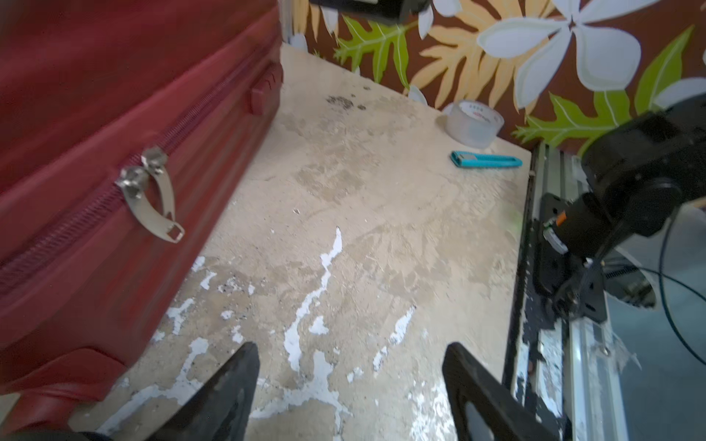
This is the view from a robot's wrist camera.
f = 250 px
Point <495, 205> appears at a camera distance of 37cm.
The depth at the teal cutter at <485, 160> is 43cm.
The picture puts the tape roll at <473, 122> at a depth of 45cm.
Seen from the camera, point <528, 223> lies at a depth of 36cm.
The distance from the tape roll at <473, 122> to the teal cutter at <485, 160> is 7cm.
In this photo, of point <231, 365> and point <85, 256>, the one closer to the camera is point <231, 365>.
